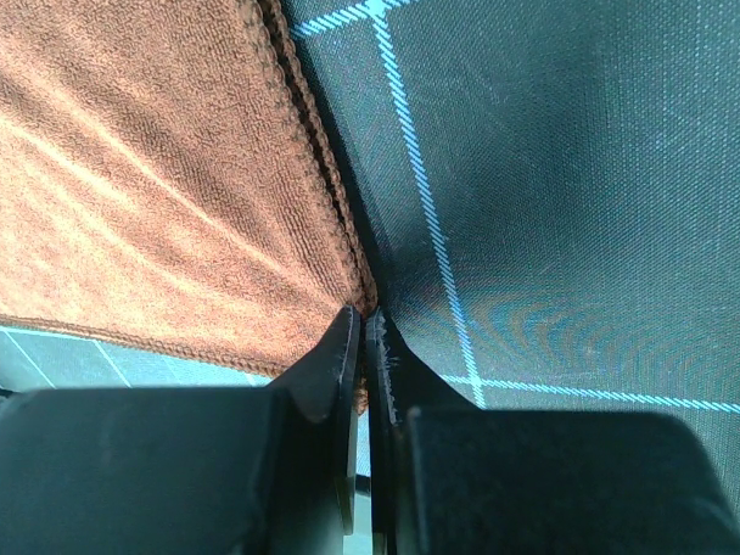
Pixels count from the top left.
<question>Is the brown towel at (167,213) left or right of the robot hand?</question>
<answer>Left</answer>
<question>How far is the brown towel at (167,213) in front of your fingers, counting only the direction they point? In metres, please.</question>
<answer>0.029 metres</answer>
